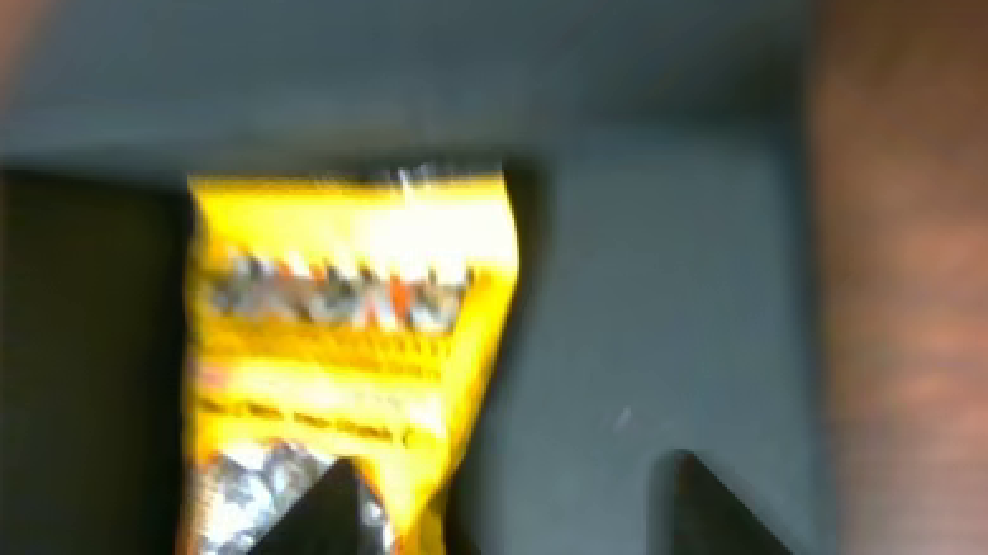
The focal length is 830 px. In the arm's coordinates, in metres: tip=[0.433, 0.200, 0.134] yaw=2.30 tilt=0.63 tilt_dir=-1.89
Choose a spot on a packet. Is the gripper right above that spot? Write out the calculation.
Packet: pixel (350, 282)
Spot straight below the gripper: (679, 395)
Gap right in the picture ≈ -0.088 m
Gap up in the picture ≈ 0.030 m
Picture right, in the arm's axes = (cos(yaw), sin(yaw)) = (cos(2.30), sin(2.30)) = (-0.666, 0.746)
Picture up, in the arm's axes = (-sin(yaw), cos(yaw)) = (-0.746, -0.666)
Move = gap right * picture right + gap up * picture up = -0.088 * (-0.666, 0.746) + 0.030 * (-0.746, -0.666) = (0.036, -0.086) m
Target = tip + move = (0.433, 0.200) + (0.036, -0.086) = (0.469, 0.114) m
Length of the move = sqrt(0.036^2 + (-0.086)^2) = 0.093 m
Lined up (within 0.02 m)? 0.093 >= 0.02, so no
